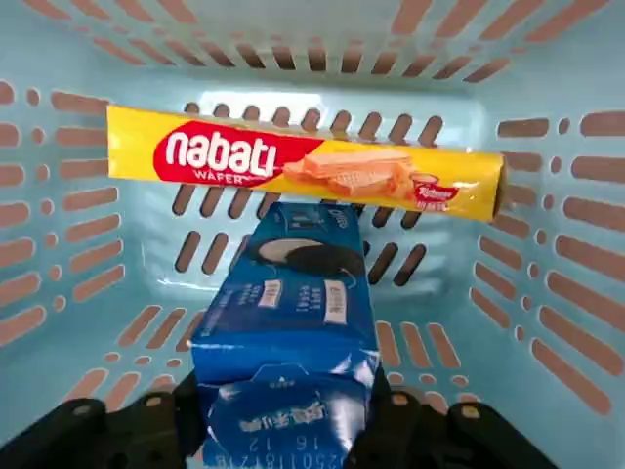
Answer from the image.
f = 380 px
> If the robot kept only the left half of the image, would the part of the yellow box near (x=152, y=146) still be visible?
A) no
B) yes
B
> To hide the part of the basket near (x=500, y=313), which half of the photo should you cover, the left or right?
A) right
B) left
A
